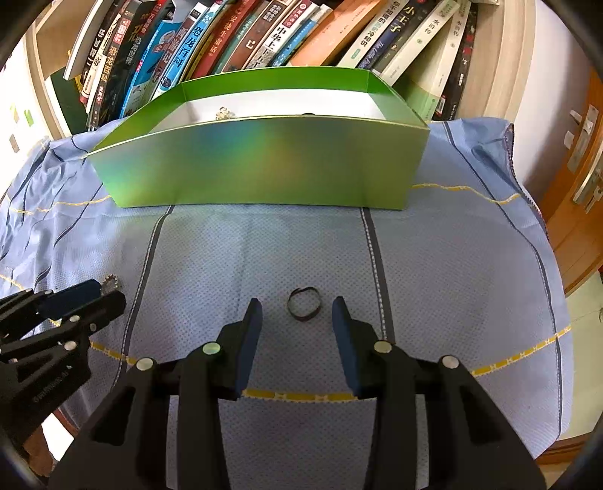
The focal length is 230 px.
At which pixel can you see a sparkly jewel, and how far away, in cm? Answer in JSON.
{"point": [224, 112], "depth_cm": 27.8}

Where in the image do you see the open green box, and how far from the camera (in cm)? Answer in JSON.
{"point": [263, 166], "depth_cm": 14.7}

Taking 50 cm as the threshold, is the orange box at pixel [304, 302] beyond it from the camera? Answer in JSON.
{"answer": null}

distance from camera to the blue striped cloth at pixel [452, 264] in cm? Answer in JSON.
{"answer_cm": 14.1}

